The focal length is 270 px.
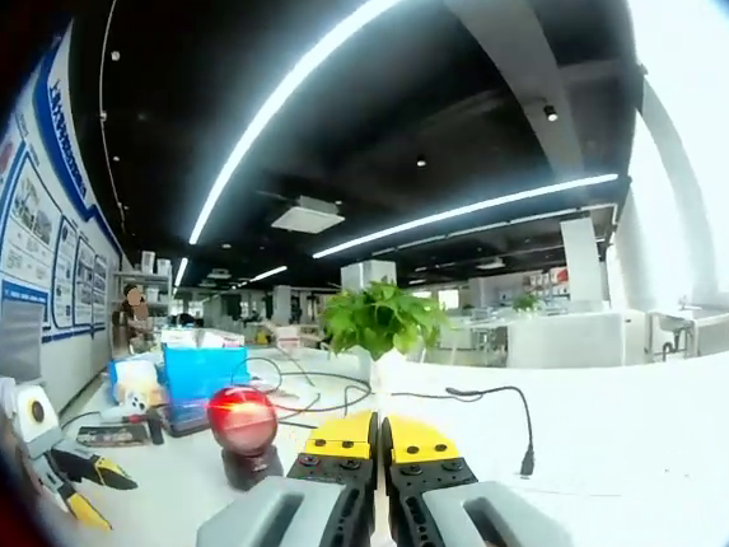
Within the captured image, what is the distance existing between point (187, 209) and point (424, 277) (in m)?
4.74

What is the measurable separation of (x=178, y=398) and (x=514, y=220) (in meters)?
5.08

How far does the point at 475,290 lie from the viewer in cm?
509.2

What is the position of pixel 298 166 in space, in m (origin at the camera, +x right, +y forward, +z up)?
(-0.830, 3.057, 1.312)

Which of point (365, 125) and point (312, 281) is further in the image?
point (312, 281)

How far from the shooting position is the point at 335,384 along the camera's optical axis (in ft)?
2.57

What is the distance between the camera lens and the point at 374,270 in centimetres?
561.3

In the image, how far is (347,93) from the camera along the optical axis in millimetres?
2012

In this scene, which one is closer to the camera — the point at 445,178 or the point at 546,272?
the point at 445,178

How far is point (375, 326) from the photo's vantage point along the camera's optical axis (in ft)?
2.34

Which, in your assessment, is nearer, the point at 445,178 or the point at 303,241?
the point at 445,178

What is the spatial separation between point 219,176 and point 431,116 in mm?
2403

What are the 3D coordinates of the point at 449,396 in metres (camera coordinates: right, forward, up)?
(0.206, 0.595, -0.305)

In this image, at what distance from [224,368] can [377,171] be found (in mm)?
3073

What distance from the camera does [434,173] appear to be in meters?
3.17

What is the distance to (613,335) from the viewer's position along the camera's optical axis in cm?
57.7

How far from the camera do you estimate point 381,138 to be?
102.28 inches
